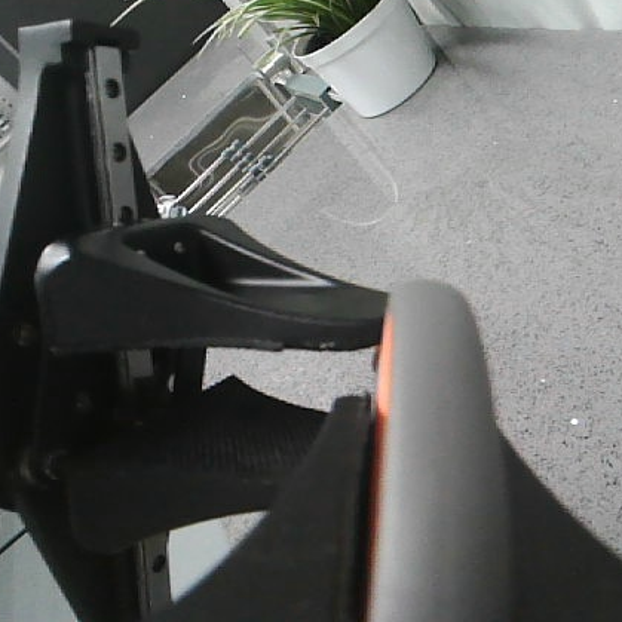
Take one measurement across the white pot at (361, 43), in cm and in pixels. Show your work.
True size: about 15.3 cm
Opposite edges: (335, 91), (422, 25)
Size in the image = sqrt((422 - 335)^2 + (91 - 25)^2) = 109 px
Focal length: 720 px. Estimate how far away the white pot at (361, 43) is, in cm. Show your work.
Distance = focal length * true size / size in the image = 720 * 15.3 / 109 = 101.1 cm
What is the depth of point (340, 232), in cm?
86.3
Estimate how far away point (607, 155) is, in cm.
65.3
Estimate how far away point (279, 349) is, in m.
0.173
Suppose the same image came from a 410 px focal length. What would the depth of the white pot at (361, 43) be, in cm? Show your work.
Distance = focal length * true size / size in the image = 410 * 15.3 / 109 = 57.6 cm
